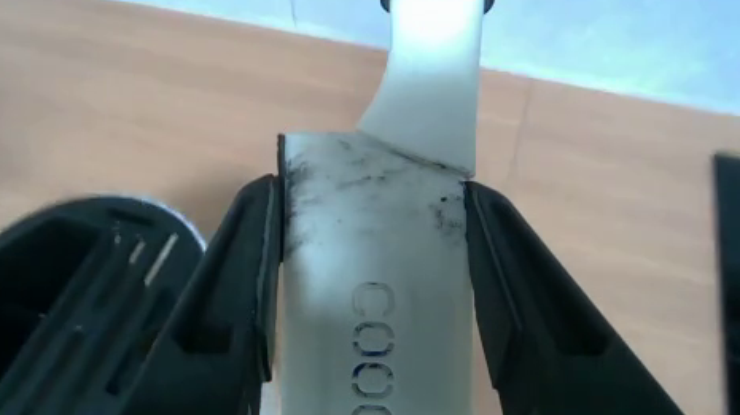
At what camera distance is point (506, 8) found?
590 millimetres

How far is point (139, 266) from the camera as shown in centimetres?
27.2

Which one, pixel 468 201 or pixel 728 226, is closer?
pixel 468 201

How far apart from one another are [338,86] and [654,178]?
0.379 m

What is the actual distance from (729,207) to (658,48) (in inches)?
7.21

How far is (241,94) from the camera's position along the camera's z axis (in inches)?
26.13

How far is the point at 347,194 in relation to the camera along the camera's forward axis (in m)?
0.128

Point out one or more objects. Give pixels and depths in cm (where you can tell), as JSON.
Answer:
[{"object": "knife blade", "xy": [374, 341]}, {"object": "holder", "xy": [50, 347], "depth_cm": 25.0}]

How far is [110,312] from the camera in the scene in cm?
25.9

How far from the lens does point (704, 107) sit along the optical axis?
62.0 centimetres

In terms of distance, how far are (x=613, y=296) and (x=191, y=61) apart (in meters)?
0.585

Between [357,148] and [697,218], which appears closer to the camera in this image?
[357,148]

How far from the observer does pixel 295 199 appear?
5.02 inches

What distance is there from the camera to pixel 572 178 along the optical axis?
0.584m

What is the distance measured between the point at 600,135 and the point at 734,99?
14.5 centimetres

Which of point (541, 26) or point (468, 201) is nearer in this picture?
point (468, 201)

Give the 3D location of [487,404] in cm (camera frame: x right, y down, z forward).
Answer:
(9.0, 15.3, 40.8)

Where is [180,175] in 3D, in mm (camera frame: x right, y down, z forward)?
(-218, -37, 581)
